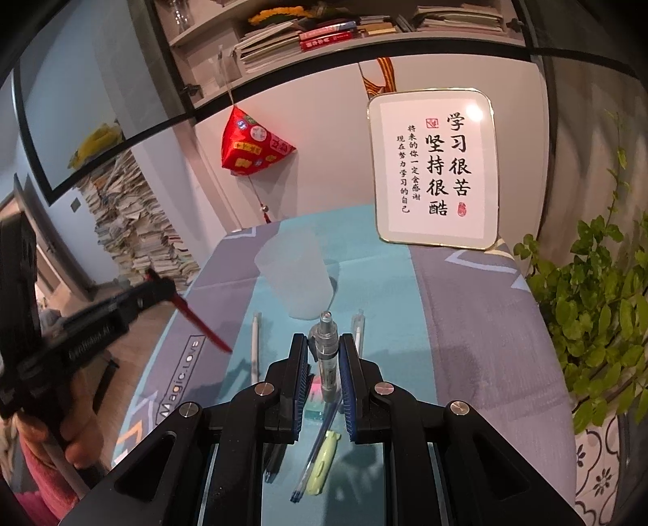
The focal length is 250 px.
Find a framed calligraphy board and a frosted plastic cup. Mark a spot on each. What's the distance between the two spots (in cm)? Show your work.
Framed calligraphy board: pixel (435, 166), depth ≈ 30.4 cm
Frosted plastic cup: pixel (294, 275), depth ≈ 26.9 cm
Gap across the image ≈ 24.7 cm
Depth gap = 30.4 - 26.9 = 3.5 cm
Total distance = sqrt(gap across the image^2 + depth gap^2) = sqrt(24.7^2 + 3.5^2) = 24.9 cm
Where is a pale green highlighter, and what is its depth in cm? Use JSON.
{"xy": [324, 461], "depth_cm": 17.5}
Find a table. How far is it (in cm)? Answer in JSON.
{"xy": [466, 324], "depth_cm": 24.2}
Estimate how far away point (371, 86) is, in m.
0.463
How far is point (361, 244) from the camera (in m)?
0.400
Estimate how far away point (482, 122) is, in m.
0.243
